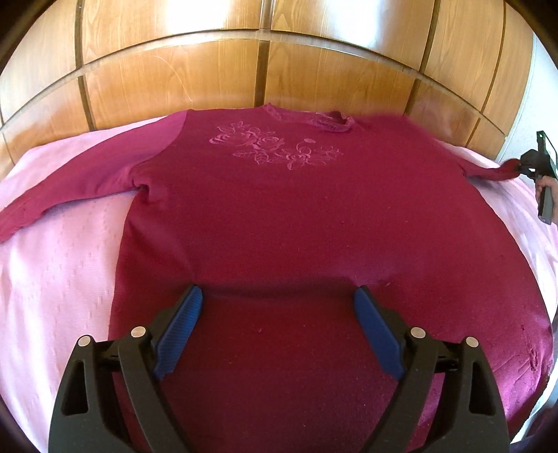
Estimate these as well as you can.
Input: How far does the crimson long-sleeved sweater at (x=279, y=216) lie from the point of view of this shot?
Output: About 13.7 centimeters
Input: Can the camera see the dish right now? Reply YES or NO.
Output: NO
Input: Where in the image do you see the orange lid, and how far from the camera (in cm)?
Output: I can't answer that: there isn't an orange lid in the photo.
